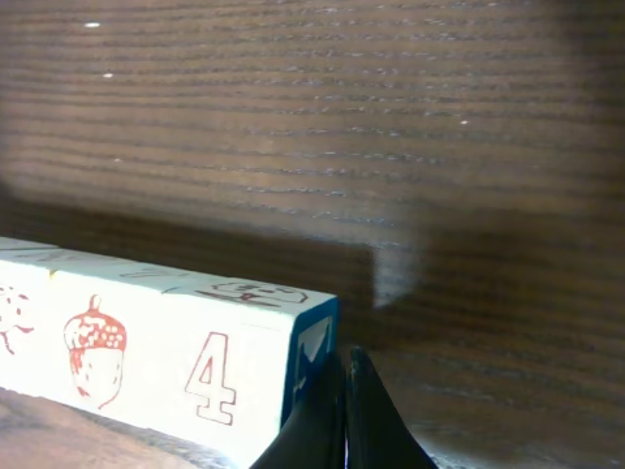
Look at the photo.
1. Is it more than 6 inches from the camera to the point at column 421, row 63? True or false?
false
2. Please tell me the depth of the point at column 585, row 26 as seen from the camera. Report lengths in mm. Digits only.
88
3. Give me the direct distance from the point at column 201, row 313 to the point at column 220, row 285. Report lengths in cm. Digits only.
1.5
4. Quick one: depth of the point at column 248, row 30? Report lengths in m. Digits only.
0.116
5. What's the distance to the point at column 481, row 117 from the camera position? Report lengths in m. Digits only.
0.095
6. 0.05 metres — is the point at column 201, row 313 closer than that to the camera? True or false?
false
